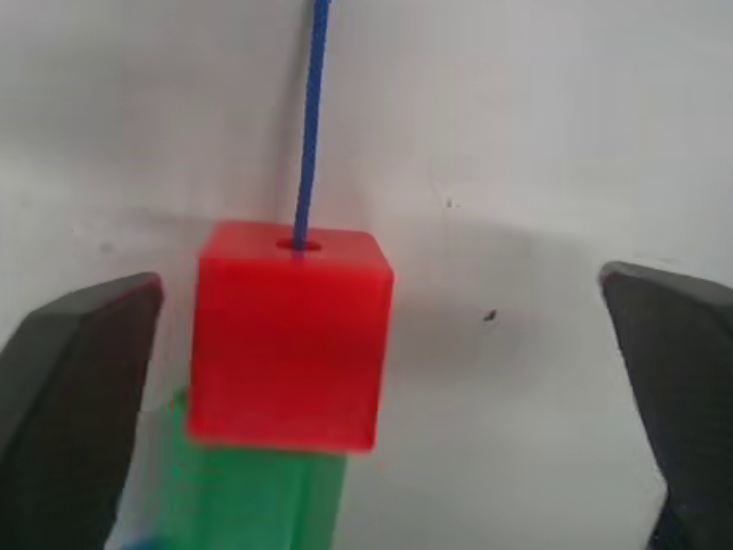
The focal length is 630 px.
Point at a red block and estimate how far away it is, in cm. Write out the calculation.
Position in the image: (289, 332)
Opposite edges: (280, 449), (297, 252)
Size in pixels = sqrt((297 - 280)**2 + (449 - 252)**2) = 198 px
Actual size ~ 2.9 cm
Depth = focal length * actual size / size in pixels = 630 * 2.9 / 198 = 9.2 cm
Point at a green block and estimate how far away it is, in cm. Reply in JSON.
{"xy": [247, 515], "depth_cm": 10.0}
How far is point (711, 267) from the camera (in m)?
0.12
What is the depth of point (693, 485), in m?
0.08
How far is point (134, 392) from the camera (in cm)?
9.1
